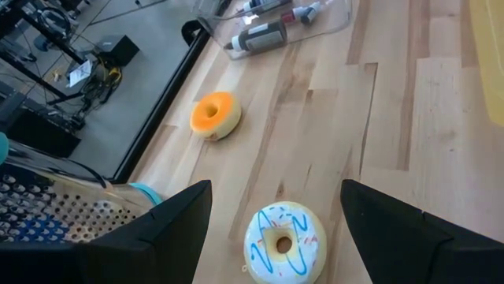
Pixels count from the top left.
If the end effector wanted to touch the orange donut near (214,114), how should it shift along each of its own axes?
left 0.073 meters, down 0.037 meters and forward 0.290 meters

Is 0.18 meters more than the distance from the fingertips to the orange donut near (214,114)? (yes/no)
no

